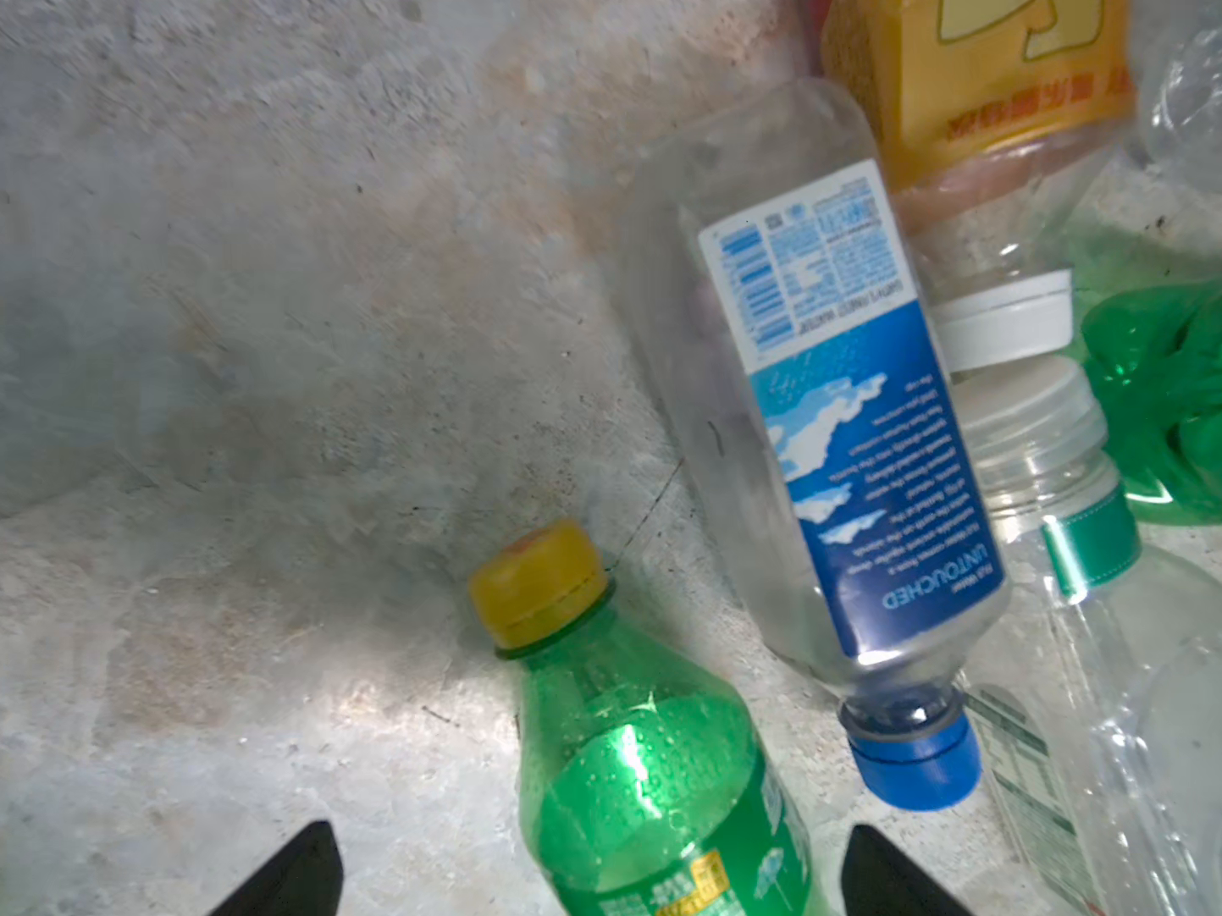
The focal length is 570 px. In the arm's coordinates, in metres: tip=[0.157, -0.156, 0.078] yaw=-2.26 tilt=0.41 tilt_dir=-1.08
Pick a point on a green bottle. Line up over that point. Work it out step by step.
Green bottle: at (660, 819)
Where the gripper would land: (564, 773)
Offset right in the picture ~ 0.018 m
Offset up in the picture ~ -0.006 m
Picture right, in the arm's axes = (cos(yaw), sin(yaw)) = (cos(-2.26), sin(-2.26)) = (-0.636, -0.772)
Picture up, in the arm's axes = (-sin(yaw), cos(yaw)) = (0.772, -0.636)
Move = offset right * picture right + offset up * picture up = 0.018 * (-0.636, -0.772) + (-0.006) * (0.772, -0.636) = (-0.016, -0.010) m
Goal = tip + move = (0.157, -0.156) + (-0.016, -0.010) = (0.141, -0.166) m
Length of the move = sqrt((-0.016)**2 + (-0.010)**2) = 0.019 m
Already lined up (within 0.02 m)? 0.019 < 0.02, so yes
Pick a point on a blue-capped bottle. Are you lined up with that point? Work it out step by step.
Blue-capped bottle: at (779, 322)
Where the gripper would land: (564, 773)
Offset right in the picture ~ 0.042 m
Offset up in the picture ~ 0.085 m
Picture right, in the arm's axes = (cos(yaw), sin(yaw)) = (cos(-2.26), sin(-2.26)) = (-0.636, -0.772)
Picture up, in the arm's axes = (-sin(yaw), cos(yaw)) = (0.772, -0.636)
Move = offset right * picture right + offset up * picture up = 0.042 * (-0.636, -0.772) + 0.085 * (0.772, -0.636) = (0.039, -0.086) m
Goal = tip + move = (0.157, -0.156) + (0.039, -0.086) = (0.196, -0.242) m
Length of the move = sqrt(0.039**2 + (-0.086)**2) = 0.094 m
Lined up (within 0.02 m)? 0.094 >= 0.02, so no
